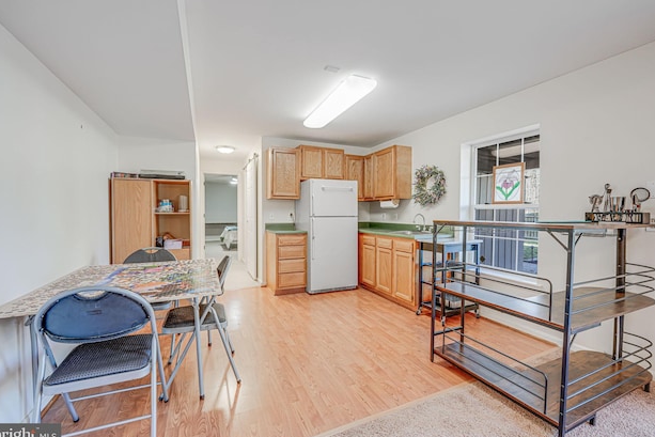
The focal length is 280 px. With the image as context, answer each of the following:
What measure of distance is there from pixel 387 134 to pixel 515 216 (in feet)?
7.07

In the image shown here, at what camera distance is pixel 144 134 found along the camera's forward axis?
11.9ft

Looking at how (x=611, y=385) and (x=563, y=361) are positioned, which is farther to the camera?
(x=611, y=385)

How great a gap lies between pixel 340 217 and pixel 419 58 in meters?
2.47

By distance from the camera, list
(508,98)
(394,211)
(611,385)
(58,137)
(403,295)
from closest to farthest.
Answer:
1. (611,385)
2. (58,137)
3. (508,98)
4. (403,295)
5. (394,211)

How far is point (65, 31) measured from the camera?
157 cm

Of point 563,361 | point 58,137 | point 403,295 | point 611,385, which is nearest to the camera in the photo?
point 563,361

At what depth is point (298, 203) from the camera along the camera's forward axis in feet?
15.5

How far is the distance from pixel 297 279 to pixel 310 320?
43.3 inches

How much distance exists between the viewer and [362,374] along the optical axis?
7.07 feet

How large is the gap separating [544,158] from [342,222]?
8.35 feet

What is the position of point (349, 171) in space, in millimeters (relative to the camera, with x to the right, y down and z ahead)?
(392, -819, 4950)

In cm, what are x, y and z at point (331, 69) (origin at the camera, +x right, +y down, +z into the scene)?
(4, -127, 243)

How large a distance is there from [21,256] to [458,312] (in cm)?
379

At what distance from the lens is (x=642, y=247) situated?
209 cm

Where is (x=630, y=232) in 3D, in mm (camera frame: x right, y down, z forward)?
(2297, 105, 2138)

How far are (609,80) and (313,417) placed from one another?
10.9 feet

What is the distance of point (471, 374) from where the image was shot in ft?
6.53

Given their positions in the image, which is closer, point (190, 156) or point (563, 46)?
point (563, 46)

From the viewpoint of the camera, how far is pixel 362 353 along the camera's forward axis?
2.48m

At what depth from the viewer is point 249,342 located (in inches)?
106

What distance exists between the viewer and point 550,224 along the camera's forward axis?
1535mm

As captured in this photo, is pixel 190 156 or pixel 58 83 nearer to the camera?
pixel 58 83
